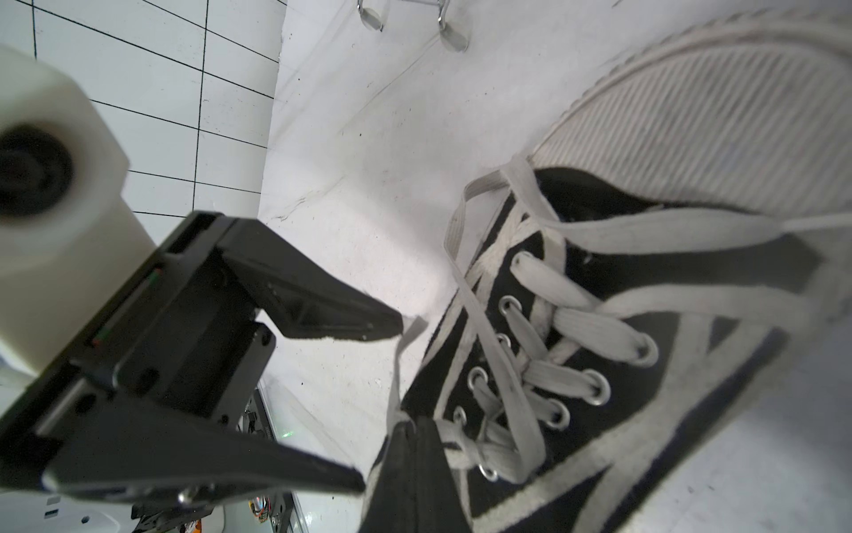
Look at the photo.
To point the jaws dead-on at the shoe, how much should they move horizontally and vertically in the gripper frame, in millimeters? Roughly is fine. Number only. Count right and down as positive.
Answer: 61, -51
